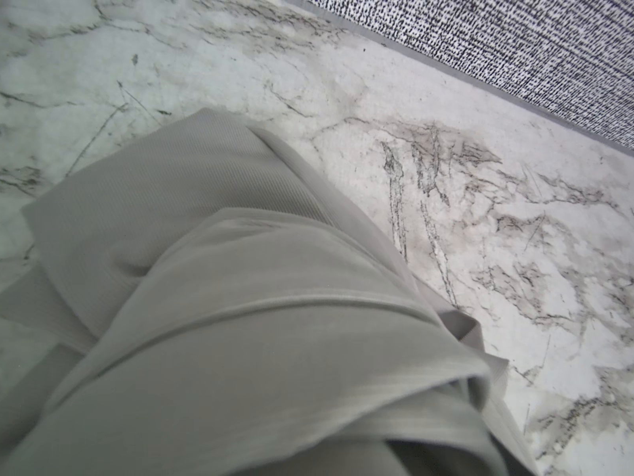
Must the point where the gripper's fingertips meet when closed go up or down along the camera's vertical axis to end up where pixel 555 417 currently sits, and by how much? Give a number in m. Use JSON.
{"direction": "down", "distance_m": 0.052}

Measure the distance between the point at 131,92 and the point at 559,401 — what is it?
30.1 cm

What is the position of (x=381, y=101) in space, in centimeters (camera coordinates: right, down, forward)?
(4.5, -8.8, 18.5)

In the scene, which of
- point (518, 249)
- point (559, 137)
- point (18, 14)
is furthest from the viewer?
point (559, 137)

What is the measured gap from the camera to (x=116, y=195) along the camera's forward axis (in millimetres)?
121

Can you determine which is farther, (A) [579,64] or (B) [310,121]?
(A) [579,64]

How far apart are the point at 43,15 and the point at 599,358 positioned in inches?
15.16

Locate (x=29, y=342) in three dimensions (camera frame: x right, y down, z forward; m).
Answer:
(-0.109, 0.037, 0.102)

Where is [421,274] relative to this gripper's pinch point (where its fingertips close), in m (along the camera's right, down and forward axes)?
(0.062, -0.032, 0.066)

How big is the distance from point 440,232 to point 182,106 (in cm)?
16.5

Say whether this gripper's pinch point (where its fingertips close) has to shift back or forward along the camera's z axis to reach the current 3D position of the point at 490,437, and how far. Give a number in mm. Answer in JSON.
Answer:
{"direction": "back", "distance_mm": 30}

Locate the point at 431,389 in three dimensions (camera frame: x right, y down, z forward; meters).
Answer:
(0.028, 0.035, 0.064)

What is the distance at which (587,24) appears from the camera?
8.62 inches

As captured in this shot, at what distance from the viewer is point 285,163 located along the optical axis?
0.145 m

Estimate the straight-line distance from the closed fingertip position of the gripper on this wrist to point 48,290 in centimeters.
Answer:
11.5

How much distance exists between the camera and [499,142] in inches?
8.31

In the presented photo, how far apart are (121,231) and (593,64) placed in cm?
39.4

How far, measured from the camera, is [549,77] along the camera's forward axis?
255 millimetres

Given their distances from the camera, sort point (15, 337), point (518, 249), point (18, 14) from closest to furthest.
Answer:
1. point (15, 337)
2. point (18, 14)
3. point (518, 249)

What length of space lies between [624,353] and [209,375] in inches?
11.45

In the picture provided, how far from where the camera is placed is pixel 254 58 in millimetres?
164

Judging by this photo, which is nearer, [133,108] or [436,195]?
[133,108]

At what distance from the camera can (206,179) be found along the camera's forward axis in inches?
5.14

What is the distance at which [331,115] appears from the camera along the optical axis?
170mm

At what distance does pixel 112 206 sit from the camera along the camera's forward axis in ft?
0.391

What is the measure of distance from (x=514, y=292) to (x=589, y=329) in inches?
2.80

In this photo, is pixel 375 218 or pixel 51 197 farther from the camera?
pixel 375 218
